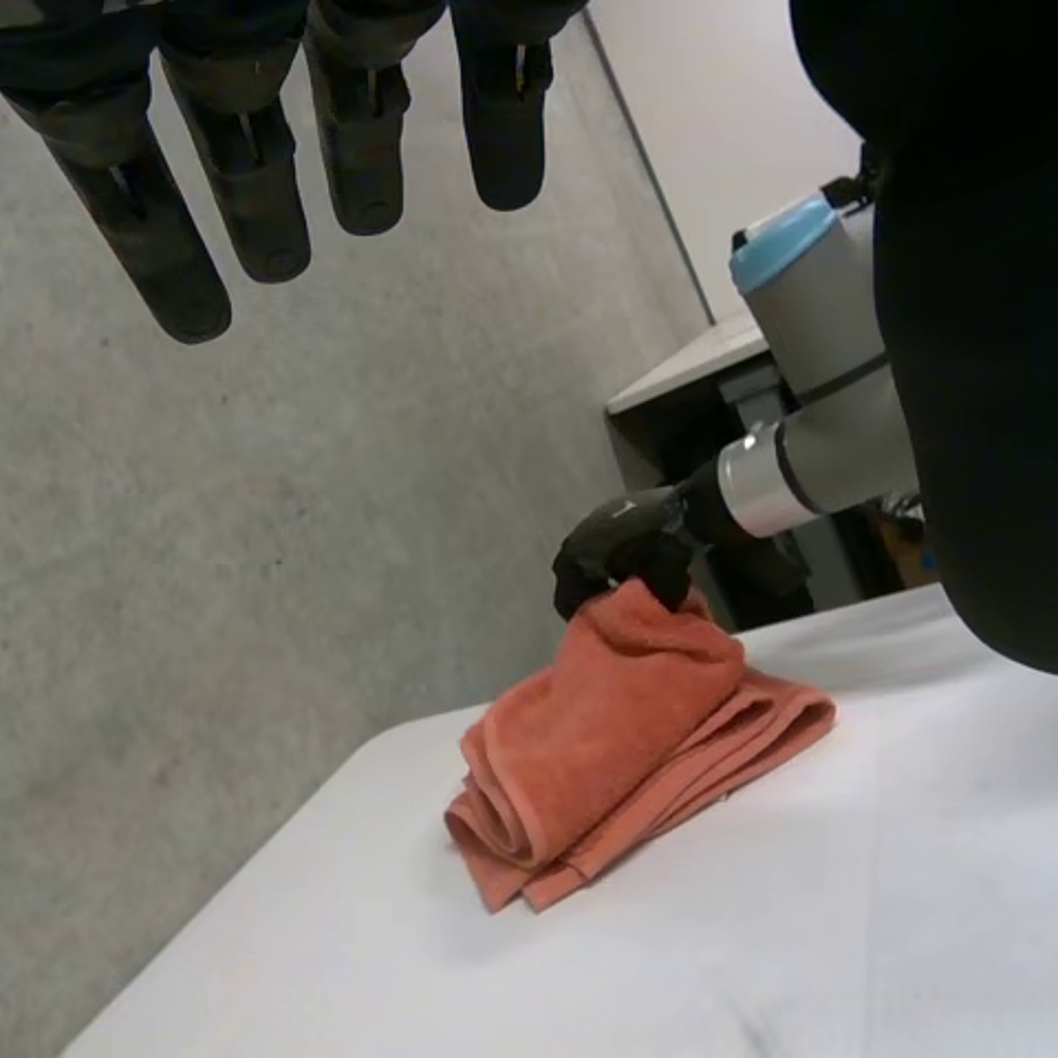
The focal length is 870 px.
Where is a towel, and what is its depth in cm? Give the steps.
Location: (633, 739)
Edge pixels: (448, 830), (741, 649)
Span in pixels = √((741 − 448)² + (830 − 649)²) = 344 px
Actual span ≈ 22.3 cm
Depth = focal length × actual span / span in pixels = 870 × 22.3 / 344 = 56.4 cm
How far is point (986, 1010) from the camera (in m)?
0.308
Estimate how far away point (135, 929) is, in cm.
65.4
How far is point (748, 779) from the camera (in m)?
0.514
